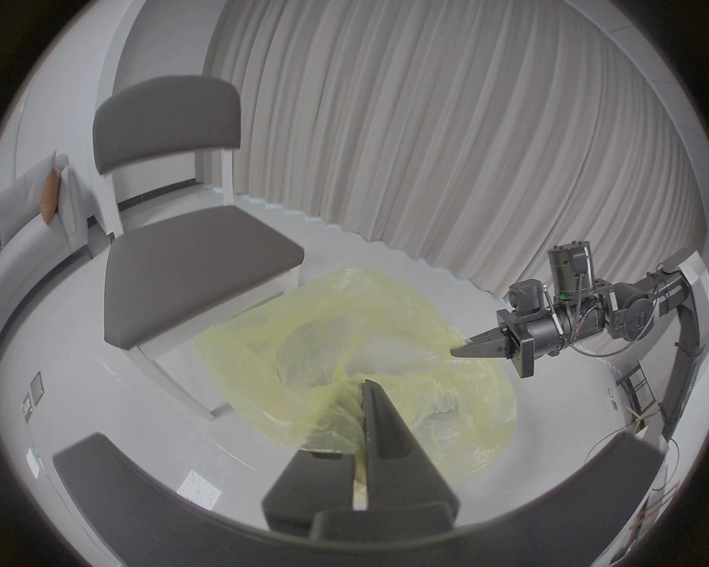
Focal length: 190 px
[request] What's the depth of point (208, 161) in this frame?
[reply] approx. 60.4in
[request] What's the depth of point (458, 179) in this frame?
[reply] approx. 43.1in
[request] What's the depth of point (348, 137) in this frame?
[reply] approx. 44.8in
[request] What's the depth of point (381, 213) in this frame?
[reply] approx. 55.1in
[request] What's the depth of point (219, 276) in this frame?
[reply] approx. 10.6in
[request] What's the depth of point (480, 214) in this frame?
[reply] approx. 45.5in
